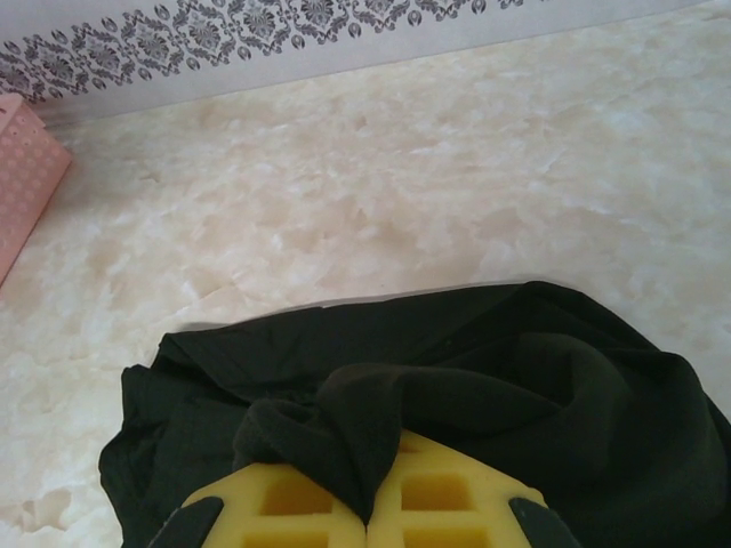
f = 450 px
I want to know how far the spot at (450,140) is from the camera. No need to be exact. About 397 millimeters.
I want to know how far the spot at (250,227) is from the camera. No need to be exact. About 402 millimeters.
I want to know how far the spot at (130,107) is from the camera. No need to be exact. About 530 millimeters.
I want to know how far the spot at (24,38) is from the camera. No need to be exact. About 459 millimeters.
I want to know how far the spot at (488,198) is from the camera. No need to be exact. About 360 millimeters.
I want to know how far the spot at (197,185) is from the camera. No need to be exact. About 445 millimeters.
